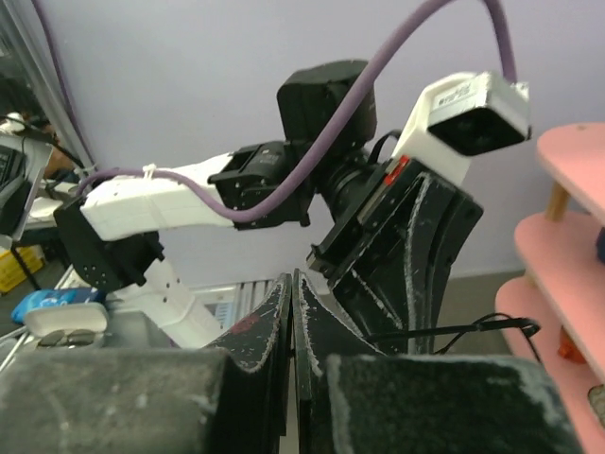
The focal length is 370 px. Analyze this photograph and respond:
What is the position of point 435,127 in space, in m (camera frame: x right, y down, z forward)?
(0.077, -0.059, 0.213)

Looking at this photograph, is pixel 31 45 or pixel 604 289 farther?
pixel 31 45

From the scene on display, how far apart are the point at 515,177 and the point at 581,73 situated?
8.13 inches

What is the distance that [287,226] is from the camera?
2.679ft

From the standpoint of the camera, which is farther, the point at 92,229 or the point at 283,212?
the point at 92,229

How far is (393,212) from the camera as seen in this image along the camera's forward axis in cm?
22.2

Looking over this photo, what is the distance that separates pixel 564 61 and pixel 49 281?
103.37 inches

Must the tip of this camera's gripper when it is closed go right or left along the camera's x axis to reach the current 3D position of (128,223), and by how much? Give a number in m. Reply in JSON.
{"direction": "left", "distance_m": 0.181}

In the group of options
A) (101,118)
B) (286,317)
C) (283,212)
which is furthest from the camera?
(101,118)

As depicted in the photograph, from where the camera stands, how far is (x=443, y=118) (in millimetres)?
206

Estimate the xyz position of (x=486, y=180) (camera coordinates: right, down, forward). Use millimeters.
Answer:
(375, -102, 751)

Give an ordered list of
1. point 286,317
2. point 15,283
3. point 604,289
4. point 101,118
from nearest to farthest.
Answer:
point 286,317 → point 604,289 → point 101,118 → point 15,283

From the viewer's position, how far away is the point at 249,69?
0.611 meters

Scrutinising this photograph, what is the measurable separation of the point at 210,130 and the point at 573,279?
0.633 meters

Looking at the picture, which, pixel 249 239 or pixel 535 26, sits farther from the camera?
pixel 249 239

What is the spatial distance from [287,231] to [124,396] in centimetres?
79.4

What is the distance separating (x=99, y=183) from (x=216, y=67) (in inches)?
11.25

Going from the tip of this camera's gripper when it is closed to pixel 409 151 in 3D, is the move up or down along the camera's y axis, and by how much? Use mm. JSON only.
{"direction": "up", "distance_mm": 67}

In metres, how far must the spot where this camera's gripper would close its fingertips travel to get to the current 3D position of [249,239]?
0.697

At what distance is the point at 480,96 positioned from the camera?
0.626 feet

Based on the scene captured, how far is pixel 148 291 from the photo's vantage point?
1.541 ft

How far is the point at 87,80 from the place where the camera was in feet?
2.021

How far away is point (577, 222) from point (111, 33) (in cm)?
83.0

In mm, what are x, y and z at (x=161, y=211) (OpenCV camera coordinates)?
(-141, -19, 370)

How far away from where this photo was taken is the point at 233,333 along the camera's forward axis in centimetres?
8.8

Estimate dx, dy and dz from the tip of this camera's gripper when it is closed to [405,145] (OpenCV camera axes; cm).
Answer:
(6.5, -7.1, 7.3)

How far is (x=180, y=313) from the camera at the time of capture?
501 millimetres
